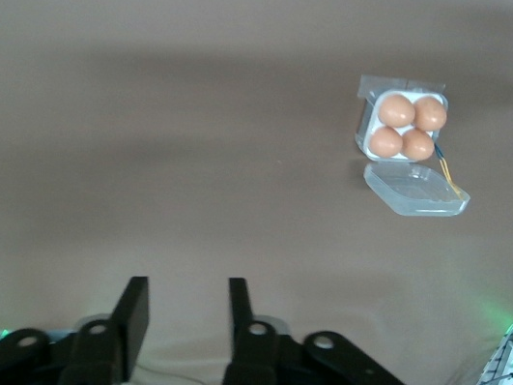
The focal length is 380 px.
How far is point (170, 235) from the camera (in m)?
0.566
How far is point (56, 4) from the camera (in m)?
0.412
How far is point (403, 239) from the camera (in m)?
0.630
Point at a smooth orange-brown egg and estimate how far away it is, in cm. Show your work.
Position in the image: (385, 140)
Endpoints: (373, 134), (399, 151)
Apparent size = sqrt((399 - 373)^2 + (151 - 134)^2) = 31 px
True size: about 4.0 cm
Distance from the camera = focal length * true size / apparent size = 380 * 4.0 / 31 = 49.0 cm
